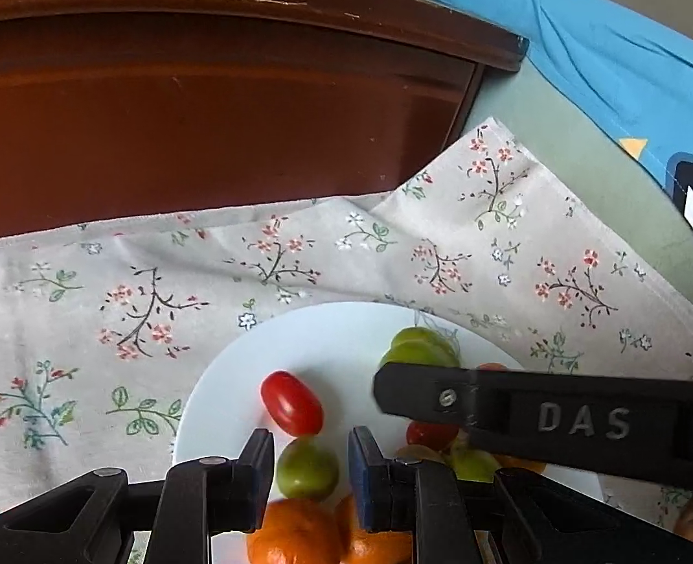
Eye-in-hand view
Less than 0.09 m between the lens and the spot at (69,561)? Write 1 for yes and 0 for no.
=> 1
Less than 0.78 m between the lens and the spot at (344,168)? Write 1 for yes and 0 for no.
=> 1
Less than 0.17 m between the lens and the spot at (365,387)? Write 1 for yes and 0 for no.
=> 0
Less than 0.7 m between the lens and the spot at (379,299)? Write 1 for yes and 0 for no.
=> 1
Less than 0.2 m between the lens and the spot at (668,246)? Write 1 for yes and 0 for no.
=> 0
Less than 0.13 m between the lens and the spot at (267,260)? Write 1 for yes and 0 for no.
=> 0
